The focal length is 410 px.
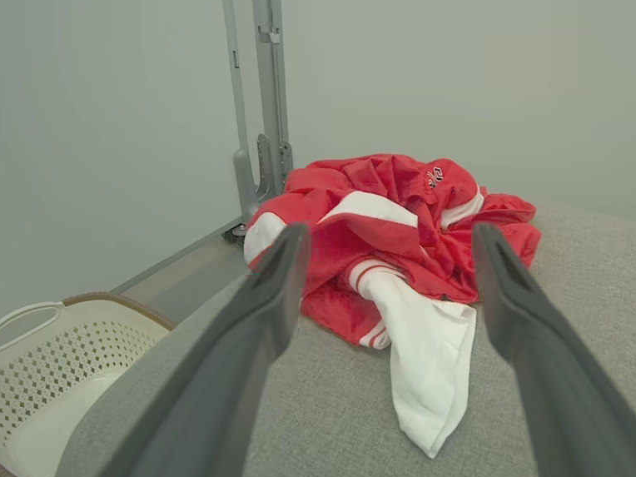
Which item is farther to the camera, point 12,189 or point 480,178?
point 480,178

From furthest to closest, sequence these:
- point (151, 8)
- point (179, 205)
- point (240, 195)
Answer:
point (240, 195) > point (179, 205) > point (151, 8)

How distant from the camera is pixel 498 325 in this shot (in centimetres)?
8.2

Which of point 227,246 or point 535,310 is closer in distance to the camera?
point 535,310

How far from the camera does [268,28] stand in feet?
2.991

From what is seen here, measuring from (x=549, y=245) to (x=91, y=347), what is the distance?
695mm

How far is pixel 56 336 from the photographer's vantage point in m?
0.687

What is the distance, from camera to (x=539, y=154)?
720mm

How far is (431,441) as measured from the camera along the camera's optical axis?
22.4cm

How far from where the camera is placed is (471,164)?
805mm

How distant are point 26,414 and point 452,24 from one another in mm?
954

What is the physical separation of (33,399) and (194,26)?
677mm

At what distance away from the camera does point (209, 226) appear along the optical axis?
949 mm

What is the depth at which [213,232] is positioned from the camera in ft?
3.157

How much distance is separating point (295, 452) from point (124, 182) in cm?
64.3

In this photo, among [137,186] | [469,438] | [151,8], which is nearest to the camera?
[469,438]

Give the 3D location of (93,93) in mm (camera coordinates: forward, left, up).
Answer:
(665, 345, 226)

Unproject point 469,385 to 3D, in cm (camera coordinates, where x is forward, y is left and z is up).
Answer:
(25.8, -9.8, -9.5)

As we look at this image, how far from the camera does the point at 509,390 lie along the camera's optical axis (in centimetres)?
25.1

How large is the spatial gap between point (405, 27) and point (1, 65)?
641 mm

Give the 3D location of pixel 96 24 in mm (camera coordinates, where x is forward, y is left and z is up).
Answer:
(635, 331, 323)

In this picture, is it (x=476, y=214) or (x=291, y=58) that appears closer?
(x=476, y=214)

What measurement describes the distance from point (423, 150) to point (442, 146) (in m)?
0.045
